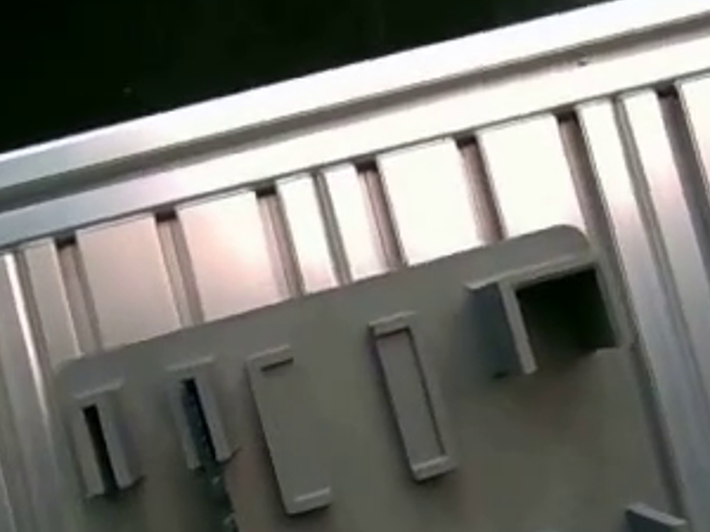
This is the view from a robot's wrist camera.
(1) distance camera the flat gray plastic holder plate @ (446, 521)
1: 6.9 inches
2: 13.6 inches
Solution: 2
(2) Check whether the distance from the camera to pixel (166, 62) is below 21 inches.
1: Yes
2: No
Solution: 2
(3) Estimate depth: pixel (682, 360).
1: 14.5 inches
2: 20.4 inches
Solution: 1
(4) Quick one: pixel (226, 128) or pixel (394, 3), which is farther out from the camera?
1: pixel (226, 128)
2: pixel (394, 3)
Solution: 2
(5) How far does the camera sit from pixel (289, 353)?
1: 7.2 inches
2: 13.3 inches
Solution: 2
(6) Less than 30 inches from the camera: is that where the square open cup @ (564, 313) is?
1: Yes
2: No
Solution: 1
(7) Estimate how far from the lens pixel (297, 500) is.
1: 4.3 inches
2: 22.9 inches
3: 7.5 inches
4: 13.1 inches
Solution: 4
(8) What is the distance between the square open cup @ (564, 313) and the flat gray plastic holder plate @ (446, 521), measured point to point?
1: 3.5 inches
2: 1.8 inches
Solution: 1
